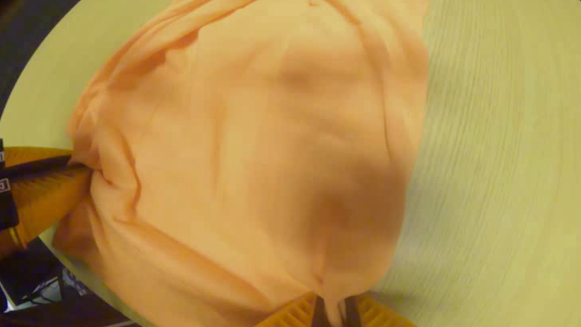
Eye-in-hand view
depth to pixel <410, 318>	4.4 inches
point-to-point distance pixel <462, 160>–pixel <344, 1>	5.5 inches
dist pixel <410, 318> to pixel <268, 42>	8.2 inches
